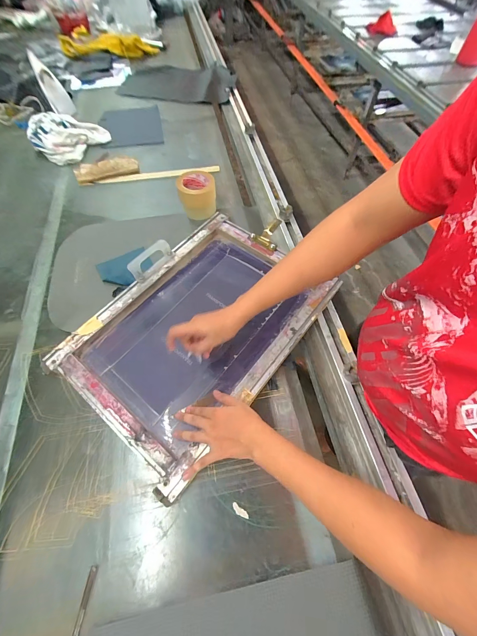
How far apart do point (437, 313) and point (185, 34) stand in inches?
78.51

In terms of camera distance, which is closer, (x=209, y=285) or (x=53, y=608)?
(x=53, y=608)

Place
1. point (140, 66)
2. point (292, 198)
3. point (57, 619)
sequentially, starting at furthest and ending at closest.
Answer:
point (292, 198) → point (140, 66) → point (57, 619)

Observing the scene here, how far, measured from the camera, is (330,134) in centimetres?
219.4

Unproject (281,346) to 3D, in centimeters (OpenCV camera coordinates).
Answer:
(9.1, 6.0, 57.4)

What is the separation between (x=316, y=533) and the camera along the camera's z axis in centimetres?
45.1

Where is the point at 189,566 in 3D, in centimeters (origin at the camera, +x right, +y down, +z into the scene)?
(-7.7, 39.3, 43.0)

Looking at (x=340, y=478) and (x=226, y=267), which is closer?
(x=340, y=478)

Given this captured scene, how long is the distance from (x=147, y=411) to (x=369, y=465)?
0.424 meters

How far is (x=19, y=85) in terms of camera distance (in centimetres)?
116.6

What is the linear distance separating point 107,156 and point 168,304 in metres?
0.672

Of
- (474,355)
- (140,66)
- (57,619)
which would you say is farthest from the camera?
(140,66)

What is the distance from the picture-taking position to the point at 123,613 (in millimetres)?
397

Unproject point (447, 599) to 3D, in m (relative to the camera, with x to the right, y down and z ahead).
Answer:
(0.181, 0.243, 0.235)

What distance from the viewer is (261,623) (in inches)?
15.47

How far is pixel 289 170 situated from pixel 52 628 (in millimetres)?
2299

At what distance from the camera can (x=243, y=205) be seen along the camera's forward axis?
2.851ft

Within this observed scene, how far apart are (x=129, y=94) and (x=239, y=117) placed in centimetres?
48.7

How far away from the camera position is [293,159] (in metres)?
2.079

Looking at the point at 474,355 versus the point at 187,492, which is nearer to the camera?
the point at 474,355

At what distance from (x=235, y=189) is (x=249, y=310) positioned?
1.927 feet

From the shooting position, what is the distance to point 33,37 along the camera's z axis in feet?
4.503

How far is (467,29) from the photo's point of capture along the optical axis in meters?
1.366
